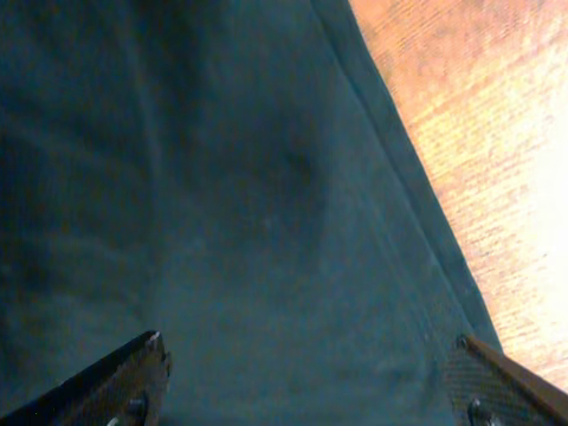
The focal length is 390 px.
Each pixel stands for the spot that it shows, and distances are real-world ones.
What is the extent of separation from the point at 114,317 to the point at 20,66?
6.49 inches

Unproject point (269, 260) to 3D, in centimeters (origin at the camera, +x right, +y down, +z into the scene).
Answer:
(-0.8, 2.5, 20.4)

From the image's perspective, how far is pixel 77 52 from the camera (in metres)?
0.210

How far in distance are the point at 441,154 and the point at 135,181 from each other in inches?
6.48

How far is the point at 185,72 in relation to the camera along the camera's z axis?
189 millimetres

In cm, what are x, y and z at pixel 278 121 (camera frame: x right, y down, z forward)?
(-0.2, -4.2, 17.8)

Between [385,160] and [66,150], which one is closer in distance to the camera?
[385,160]

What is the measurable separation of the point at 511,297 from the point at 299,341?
0.110 m

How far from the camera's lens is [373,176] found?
16.9cm

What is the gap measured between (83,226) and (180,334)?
0.092m

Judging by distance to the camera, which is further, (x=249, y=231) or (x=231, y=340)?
(x=231, y=340)

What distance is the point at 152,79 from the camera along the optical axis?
7.77 inches

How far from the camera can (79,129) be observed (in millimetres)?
227

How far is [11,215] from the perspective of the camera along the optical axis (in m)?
0.273

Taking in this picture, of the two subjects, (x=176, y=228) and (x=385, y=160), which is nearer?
(x=385, y=160)

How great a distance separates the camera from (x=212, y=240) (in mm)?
215

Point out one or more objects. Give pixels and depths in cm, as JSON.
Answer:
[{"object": "dark cloth", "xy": [168, 178], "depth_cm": 21.3}]

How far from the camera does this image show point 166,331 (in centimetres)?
25.4
